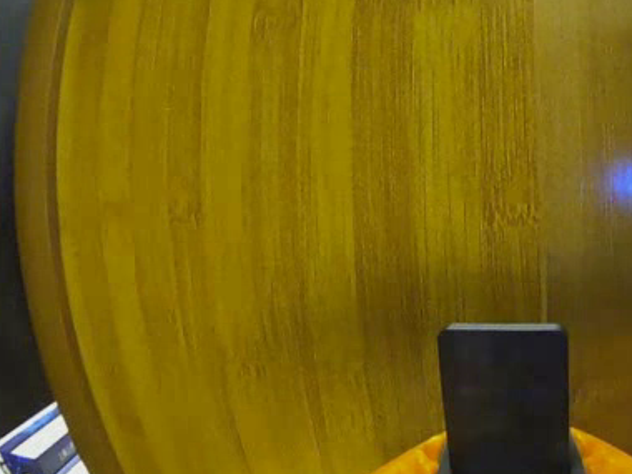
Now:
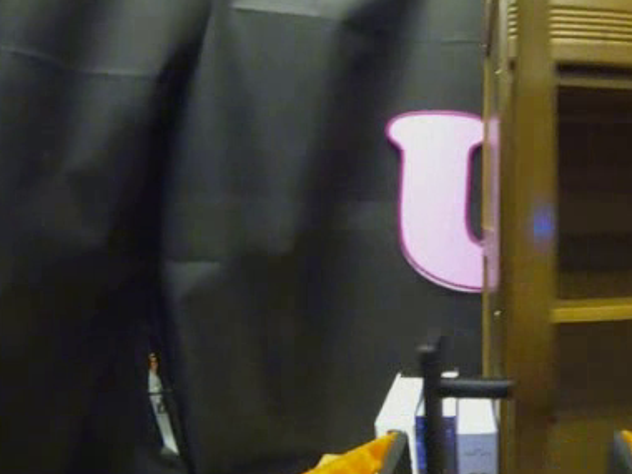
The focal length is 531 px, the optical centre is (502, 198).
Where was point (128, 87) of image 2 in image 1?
out of view
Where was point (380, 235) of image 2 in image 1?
hidden
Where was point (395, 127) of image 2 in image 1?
hidden
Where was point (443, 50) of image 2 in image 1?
out of view
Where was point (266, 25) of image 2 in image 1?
out of view
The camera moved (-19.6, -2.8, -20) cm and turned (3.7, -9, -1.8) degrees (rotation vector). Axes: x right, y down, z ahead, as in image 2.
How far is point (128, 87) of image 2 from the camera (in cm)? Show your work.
Match in image 1: out of view, so can't triangulate
Estimated depth ≈ 42.1 cm
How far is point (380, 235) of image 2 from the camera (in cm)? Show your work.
Match in image 1: hidden, so can't triangulate
Estimated depth ≈ 72.6 cm
